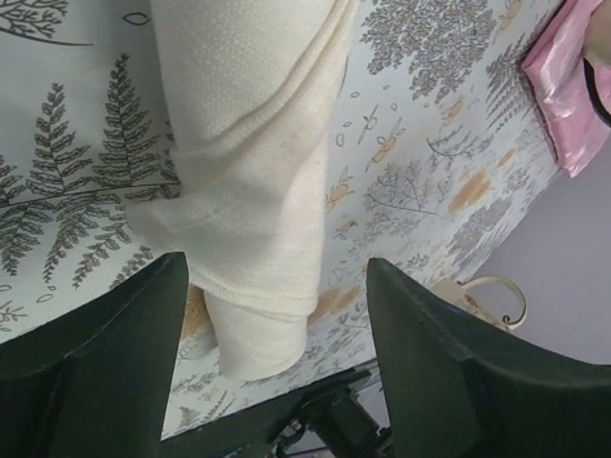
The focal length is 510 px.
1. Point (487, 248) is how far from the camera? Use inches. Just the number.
28.0
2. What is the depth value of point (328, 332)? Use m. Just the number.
0.428
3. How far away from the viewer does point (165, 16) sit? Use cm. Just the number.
10.7
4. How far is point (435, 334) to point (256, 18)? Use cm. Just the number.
7.2
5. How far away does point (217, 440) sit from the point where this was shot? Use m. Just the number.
0.412
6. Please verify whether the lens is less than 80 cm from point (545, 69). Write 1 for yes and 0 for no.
1
